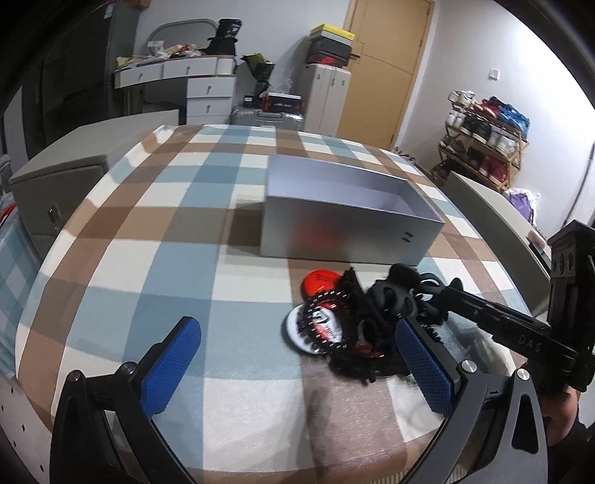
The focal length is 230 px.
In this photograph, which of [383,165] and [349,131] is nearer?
[383,165]

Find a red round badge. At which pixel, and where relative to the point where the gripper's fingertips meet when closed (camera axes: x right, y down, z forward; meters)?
(319,283), offset (0.018, -0.011, 0.059)

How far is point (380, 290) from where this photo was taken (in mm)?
168

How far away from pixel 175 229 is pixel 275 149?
0.985ft

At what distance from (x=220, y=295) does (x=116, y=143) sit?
35.4cm

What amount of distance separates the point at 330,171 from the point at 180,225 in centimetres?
17.8

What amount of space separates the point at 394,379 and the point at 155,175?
38.8cm

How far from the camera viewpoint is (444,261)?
0.261 metres

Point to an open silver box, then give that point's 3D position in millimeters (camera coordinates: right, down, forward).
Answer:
(346, 231), at (42, -20, 196)

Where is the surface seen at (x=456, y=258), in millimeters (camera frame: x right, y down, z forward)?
(230, 6, 274)

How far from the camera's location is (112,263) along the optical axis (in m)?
0.164

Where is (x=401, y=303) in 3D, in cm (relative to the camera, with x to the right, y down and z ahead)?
(7.9, 3.8, 16.0)

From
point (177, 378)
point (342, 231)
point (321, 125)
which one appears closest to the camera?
point (177, 378)

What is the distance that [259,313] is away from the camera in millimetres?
167

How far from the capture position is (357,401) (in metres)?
0.128

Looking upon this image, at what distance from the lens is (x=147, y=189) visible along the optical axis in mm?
259

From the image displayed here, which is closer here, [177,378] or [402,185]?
[177,378]

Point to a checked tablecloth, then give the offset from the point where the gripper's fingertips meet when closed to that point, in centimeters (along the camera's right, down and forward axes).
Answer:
(148, 223), offset (-16.4, -6.8, 8.1)

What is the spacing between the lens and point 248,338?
150mm

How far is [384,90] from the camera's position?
176.6 centimetres

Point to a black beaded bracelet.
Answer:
(319, 327)
